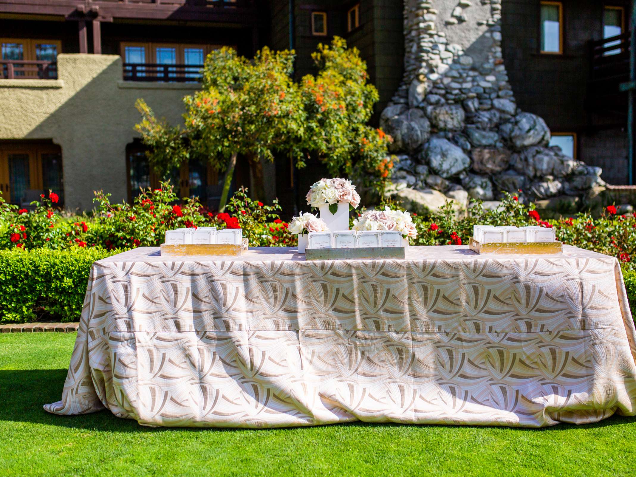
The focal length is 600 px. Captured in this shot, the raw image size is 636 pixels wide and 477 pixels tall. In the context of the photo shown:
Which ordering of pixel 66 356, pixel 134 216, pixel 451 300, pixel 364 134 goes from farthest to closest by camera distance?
pixel 364 134
pixel 134 216
pixel 66 356
pixel 451 300

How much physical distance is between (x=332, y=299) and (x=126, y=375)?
4.21 feet

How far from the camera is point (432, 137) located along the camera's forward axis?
40.4ft

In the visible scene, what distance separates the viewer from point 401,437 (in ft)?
11.0

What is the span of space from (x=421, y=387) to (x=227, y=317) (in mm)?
1234

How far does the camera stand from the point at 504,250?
374 centimetres

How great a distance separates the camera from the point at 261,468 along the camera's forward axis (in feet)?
9.96

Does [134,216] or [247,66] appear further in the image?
[247,66]

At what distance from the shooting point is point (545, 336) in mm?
3508

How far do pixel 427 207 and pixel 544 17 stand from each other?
6481 mm

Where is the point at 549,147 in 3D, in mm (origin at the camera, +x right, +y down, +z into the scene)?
(5055, -1996, 12886)

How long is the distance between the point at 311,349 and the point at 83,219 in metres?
5.18

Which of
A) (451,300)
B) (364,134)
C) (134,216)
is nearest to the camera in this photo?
(451,300)

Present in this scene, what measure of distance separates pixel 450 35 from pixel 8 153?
12.0 m

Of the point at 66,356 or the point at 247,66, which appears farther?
the point at 247,66

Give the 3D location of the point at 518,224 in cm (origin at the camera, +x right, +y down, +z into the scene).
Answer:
(209, -15, 617)

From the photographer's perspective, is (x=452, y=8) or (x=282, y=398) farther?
(x=452, y=8)

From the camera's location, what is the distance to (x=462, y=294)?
11.6 feet

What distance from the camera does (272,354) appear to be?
3557mm

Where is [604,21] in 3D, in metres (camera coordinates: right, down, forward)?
(6.87, -5.22, 14.11)

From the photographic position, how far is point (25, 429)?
3.53 metres

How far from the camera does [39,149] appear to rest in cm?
1644

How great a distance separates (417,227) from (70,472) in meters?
4.09
